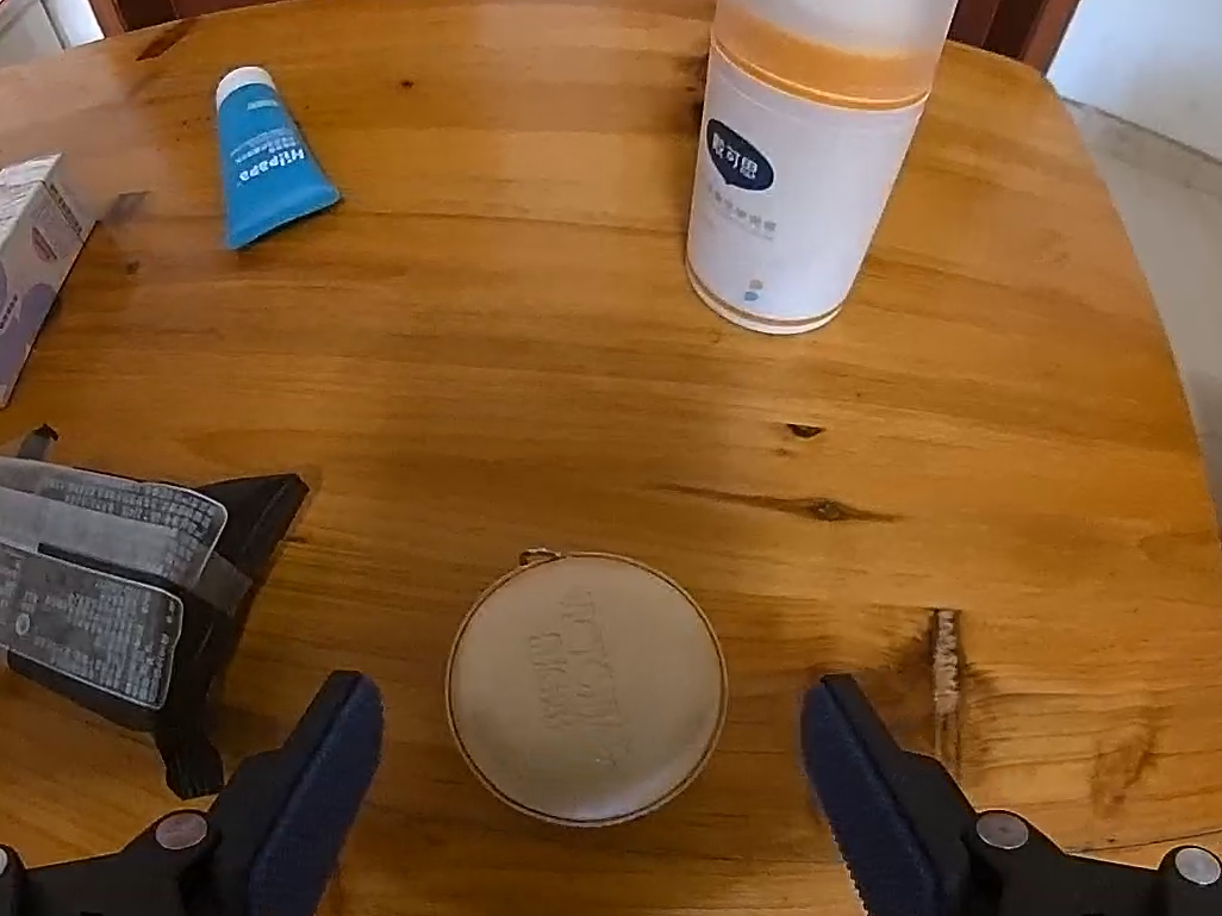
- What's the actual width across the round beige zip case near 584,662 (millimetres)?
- 53 mm
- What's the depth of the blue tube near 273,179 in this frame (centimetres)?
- 19.6 cm
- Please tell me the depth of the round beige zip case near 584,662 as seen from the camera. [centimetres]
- 13.3 cm
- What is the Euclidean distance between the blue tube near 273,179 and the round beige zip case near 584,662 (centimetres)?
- 17.4 cm
